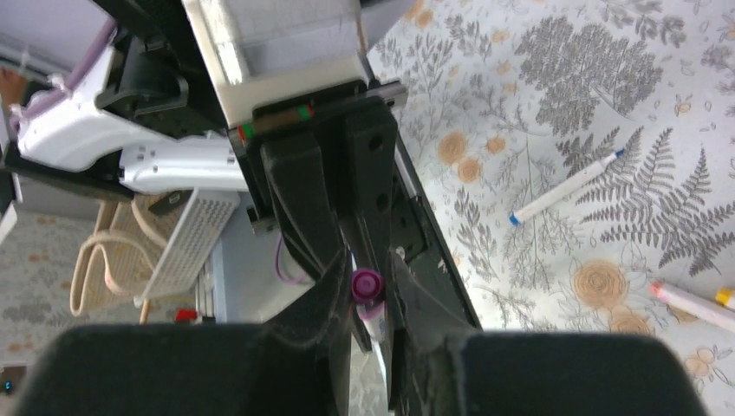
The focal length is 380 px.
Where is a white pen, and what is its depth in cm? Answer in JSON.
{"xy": [593, 171], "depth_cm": 33.1}
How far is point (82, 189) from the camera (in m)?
0.40
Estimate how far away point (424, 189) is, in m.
0.47
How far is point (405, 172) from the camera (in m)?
0.49
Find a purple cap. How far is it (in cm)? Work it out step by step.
Position in the image: (368, 282)
Edge pixels: (367, 269), (367, 302)
Apparent size = 302 - 269 = 33 px
Real size ≈ 1.1 cm
Depth = focal length × real size / apparent size = 380 × 1.1 / 33 = 12.7 cm
